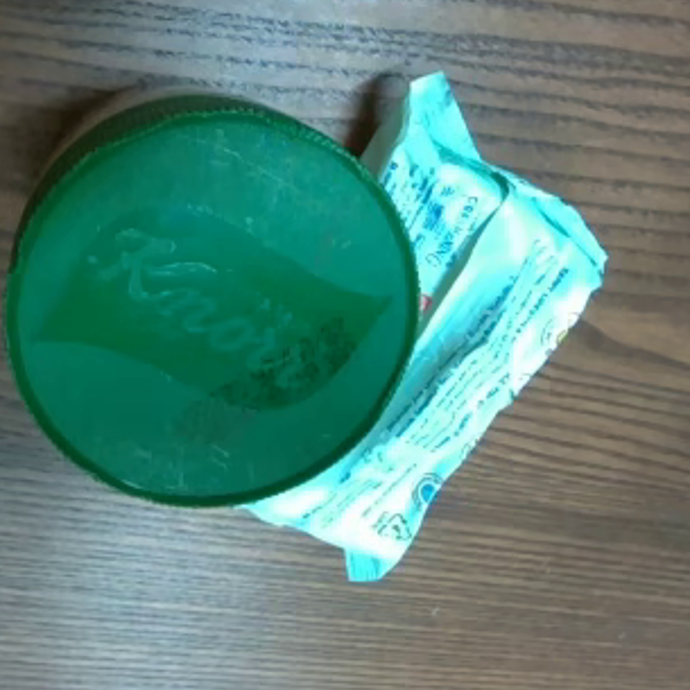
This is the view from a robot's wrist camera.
(1) Sorting the green-lidded jar and the teal packet seen at x=510, y=249 by pixel x in descending order, which comes first, the green-lidded jar or the teal packet seen at x=510, y=249?
Solution: the teal packet
(2) If the left half of the photo were blacked out, could you still see the teal packet seen at x=510, y=249?
Solution: yes
(3) Cropping away the half of the image with the green-lidded jar, which half would be kept, left or right?
Solution: right
(4) To make the green-lidded jar as far from the camera as the teal packet seen at x=510, y=249, which way would the green-lidded jar need to move, toward the camera or away from the camera?
Solution: away from the camera
(5) If a cord tied at the lens exactly reached the teal packet seen at x=510, y=249, would it be too short for the green-lidded jar?
Solution: no
